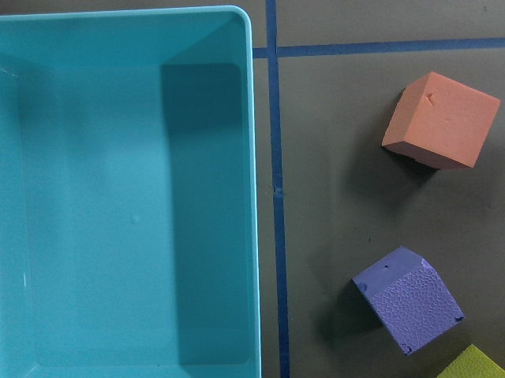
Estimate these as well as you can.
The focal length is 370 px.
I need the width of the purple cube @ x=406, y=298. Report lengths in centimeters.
6.2 centimeters wide.
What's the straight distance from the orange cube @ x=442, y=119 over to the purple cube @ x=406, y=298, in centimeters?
Somewhere around 15.2 centimeters.
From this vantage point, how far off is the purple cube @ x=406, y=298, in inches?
It's roughly 12.1 inches from the lens.
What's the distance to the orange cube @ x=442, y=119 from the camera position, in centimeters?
Approximately 29.9 centimeters.
